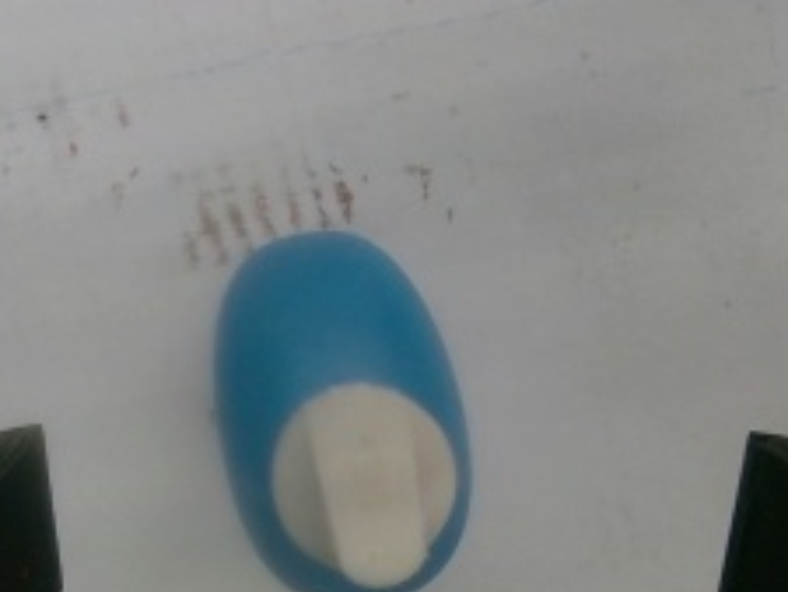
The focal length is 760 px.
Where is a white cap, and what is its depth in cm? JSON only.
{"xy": [365, 460], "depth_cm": 12.7}
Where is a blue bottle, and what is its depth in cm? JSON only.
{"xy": [341, 401], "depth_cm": 13.4}
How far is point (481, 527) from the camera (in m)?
0.33
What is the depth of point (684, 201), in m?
0.32
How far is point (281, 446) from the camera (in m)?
0.14
